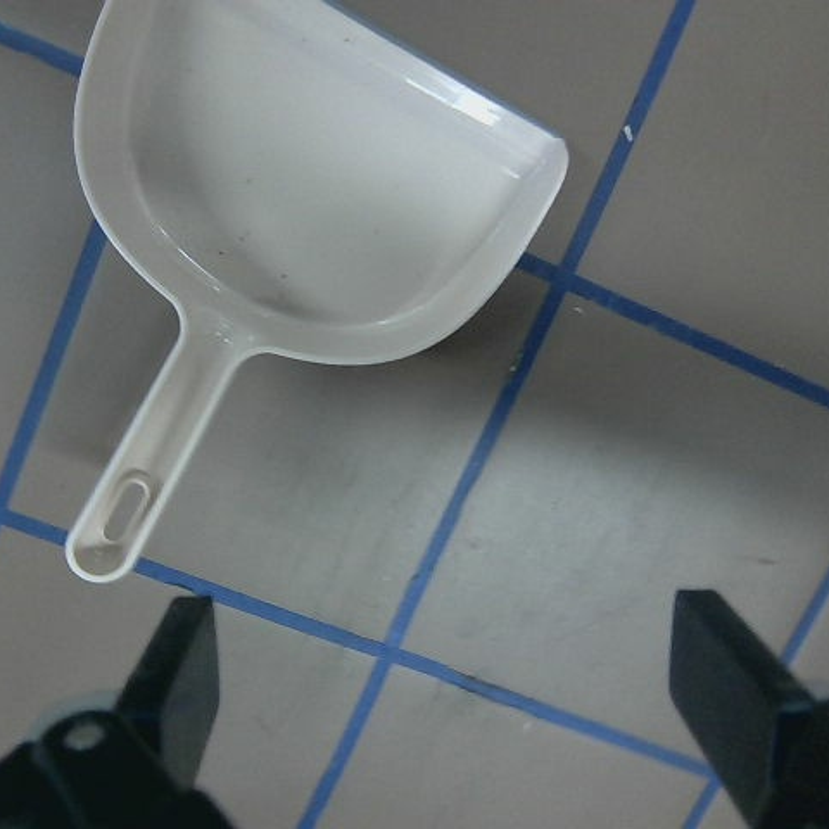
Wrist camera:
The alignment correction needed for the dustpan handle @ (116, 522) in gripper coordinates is 5.6 inches left and 2.3 inches down.
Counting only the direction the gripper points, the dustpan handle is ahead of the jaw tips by 8.4 inches.
